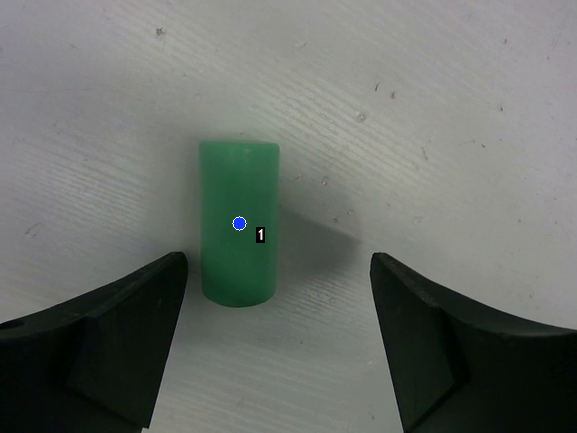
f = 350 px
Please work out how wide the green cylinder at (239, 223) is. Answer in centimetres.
2.9 centimeters

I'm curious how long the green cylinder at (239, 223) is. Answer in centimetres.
6.4 centimeters

